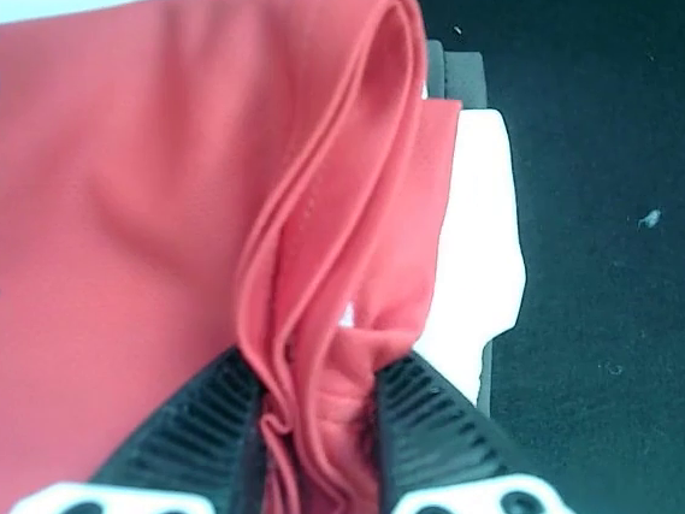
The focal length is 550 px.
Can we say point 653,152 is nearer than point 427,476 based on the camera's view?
No

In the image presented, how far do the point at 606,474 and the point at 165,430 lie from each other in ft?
0.695

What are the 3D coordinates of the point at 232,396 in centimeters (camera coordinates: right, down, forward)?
(-2.0, 2.6, 10.2)

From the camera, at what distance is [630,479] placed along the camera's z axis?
0.240m

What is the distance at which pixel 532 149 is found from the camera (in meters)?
0.229

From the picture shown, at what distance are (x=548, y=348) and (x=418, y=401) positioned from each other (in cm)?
14.9

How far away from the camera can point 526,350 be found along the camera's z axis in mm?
229

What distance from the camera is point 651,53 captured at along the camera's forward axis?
0.241 meters

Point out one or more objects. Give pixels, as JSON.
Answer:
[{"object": "red shirt", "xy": [110, 206]}]

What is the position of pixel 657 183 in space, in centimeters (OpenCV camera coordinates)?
(13.8, -3.2, 24.2)

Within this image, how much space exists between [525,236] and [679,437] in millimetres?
115

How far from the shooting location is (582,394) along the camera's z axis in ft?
0.770

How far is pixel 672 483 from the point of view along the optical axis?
0.245 m

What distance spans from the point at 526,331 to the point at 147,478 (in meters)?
0.180

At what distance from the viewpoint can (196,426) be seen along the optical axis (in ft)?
0.307

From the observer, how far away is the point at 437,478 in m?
0.085
